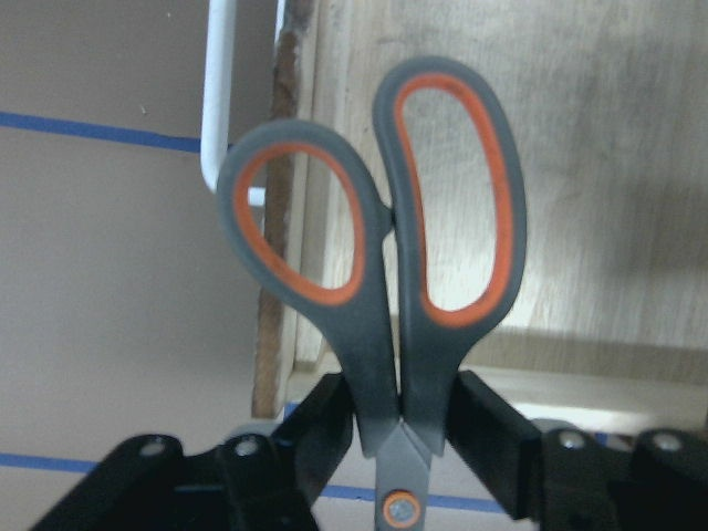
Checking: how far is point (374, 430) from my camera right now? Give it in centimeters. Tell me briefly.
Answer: Somewhere near 12.8 cm.
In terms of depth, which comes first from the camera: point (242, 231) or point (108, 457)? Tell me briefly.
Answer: Point (108, 457) is nearer.
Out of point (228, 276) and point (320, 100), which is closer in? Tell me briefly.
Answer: Should be point (320, 100).
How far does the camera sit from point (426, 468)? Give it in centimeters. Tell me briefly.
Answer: It's about 13.0 cm away.
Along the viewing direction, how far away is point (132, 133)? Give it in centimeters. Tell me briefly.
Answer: I'd estimate 35.7 cm.
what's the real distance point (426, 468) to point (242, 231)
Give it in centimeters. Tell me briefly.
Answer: 7.6 cm
